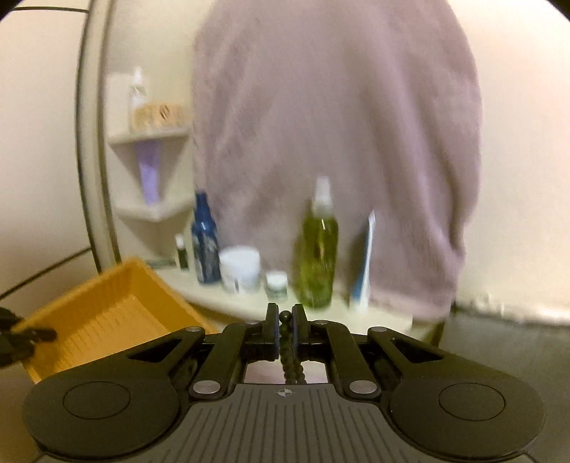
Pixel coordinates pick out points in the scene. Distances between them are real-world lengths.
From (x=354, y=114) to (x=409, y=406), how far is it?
0.32 metres

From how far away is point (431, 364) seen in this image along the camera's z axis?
0.06 metres

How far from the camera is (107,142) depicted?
363mm

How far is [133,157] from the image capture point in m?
0.42

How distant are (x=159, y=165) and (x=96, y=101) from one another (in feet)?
0.99

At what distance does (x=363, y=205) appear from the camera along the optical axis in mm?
340

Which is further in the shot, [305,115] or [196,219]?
[196,219]

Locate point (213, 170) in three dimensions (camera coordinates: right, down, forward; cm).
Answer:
(-11.1, -11.8, 40.0)

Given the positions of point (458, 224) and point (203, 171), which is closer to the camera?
point (458, 224)

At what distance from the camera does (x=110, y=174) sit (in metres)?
0.39

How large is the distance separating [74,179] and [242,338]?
65.4cm

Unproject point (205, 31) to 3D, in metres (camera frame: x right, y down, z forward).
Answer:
(-0.127, -0.347, 0.315)

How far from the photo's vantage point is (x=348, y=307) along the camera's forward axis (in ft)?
1.22

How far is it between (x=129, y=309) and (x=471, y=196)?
0.54 metres

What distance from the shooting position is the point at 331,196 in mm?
349

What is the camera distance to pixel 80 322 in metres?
0.30
